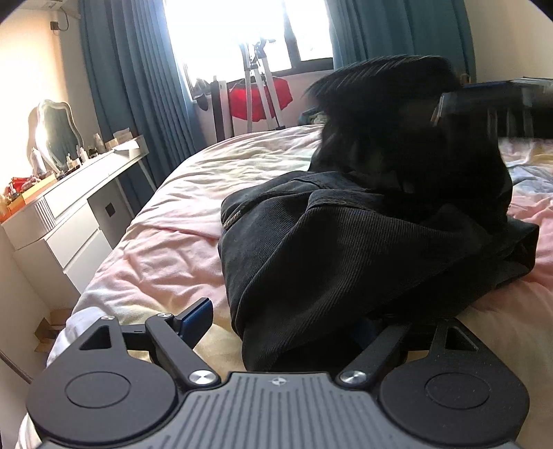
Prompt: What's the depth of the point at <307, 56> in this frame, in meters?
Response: About 1.587m.

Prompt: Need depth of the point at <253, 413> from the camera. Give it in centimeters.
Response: About 4.8cm.

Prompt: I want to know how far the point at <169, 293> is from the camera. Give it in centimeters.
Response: About 28.3cm.

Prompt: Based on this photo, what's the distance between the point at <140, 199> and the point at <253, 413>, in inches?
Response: About 86.1in.

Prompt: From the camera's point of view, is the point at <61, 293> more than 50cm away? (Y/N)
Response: Y.

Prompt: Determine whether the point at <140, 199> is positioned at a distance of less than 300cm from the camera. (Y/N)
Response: Y.

